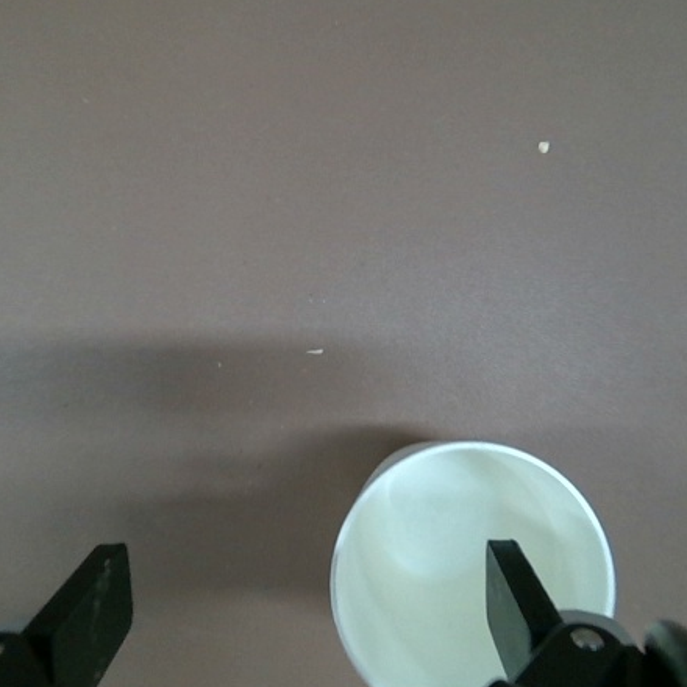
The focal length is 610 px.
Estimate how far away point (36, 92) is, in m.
0.251
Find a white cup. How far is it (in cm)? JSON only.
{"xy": [408, 573], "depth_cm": 23.0}
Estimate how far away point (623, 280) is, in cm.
24.6
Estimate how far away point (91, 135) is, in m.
0.250
